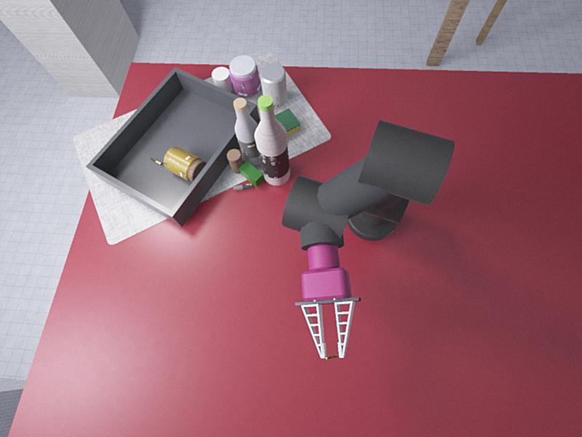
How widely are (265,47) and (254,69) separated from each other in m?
1.351

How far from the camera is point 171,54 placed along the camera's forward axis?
2.183 m

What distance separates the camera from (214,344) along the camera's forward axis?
31.60 inches

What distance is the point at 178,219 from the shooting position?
2.892 feet

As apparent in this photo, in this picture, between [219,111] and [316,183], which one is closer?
[316,183]

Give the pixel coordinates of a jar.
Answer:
(244, 76)

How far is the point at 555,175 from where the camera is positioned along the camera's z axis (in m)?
0.930

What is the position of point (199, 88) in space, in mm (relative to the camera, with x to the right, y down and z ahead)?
(-282, -401, 1036)

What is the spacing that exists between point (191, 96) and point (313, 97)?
1.280 ft

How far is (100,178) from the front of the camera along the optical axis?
3.163ft

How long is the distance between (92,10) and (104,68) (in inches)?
11.00

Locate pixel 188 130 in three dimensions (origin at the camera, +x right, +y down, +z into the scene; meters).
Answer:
(-0.314, -0.272, 1.032)

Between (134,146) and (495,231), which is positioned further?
(134,146)

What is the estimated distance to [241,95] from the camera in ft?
3.478

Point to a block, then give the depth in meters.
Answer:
(252, 174), 0.926 meters

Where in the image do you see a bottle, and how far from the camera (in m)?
[272,144], 0.773 m

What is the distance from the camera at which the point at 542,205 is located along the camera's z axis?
900 mm

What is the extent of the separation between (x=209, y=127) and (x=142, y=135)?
0.679ft

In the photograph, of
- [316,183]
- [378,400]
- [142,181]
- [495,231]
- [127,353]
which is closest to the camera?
[316,183]

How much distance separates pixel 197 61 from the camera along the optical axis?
2.150 meters
